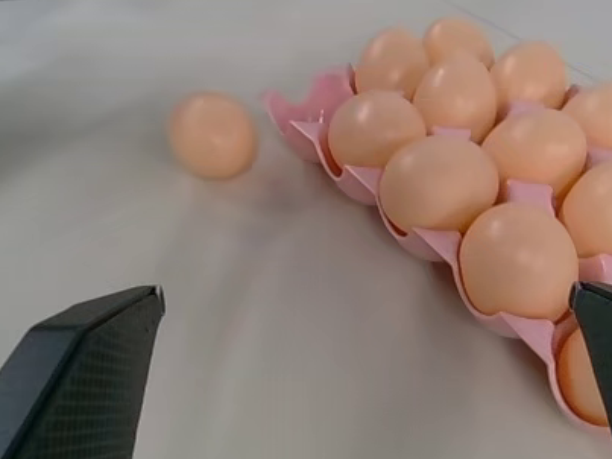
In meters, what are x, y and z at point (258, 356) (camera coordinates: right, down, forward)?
(-0.018, 0.050, 0.233)

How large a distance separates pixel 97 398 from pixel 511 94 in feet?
0.833

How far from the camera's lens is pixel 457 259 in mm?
224

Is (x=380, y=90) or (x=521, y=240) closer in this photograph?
(x=521, y=240)

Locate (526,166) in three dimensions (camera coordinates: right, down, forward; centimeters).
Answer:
(9.3, -2.6, 24.9)

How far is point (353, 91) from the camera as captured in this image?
0.302 meters

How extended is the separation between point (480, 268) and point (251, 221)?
0.400 ft

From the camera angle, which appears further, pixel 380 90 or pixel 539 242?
pixel 380 90

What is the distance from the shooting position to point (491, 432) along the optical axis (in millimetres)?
205

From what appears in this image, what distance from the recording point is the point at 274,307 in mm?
252

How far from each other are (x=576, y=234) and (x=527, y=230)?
0.039 metres

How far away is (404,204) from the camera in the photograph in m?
0.238

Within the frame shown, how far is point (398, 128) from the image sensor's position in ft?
0.870

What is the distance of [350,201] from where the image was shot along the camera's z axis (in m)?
0.304

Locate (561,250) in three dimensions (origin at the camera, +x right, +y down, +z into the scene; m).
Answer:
(0.089, 0.007, 0.203)

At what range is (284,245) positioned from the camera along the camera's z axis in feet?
0.919

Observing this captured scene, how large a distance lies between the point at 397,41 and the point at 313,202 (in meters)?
0.090

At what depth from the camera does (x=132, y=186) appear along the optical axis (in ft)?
1.023

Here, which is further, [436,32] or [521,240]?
[436,32]

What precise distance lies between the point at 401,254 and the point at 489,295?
0.236ft

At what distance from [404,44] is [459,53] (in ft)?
0.104
